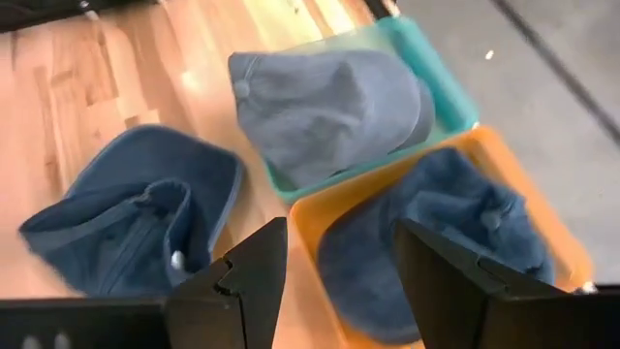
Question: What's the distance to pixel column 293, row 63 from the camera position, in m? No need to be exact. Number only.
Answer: 0.31

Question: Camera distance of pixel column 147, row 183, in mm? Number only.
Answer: 369

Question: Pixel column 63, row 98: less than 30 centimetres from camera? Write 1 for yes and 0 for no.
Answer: 0

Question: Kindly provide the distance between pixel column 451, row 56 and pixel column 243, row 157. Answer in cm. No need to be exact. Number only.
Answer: 154

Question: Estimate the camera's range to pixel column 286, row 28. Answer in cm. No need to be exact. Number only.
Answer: 50

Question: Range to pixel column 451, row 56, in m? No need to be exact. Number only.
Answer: 1.60

